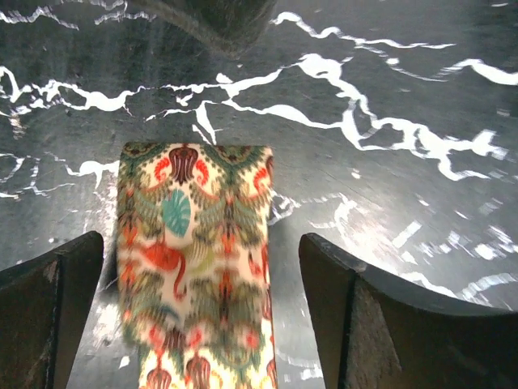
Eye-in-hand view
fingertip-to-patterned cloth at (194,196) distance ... 24 mm
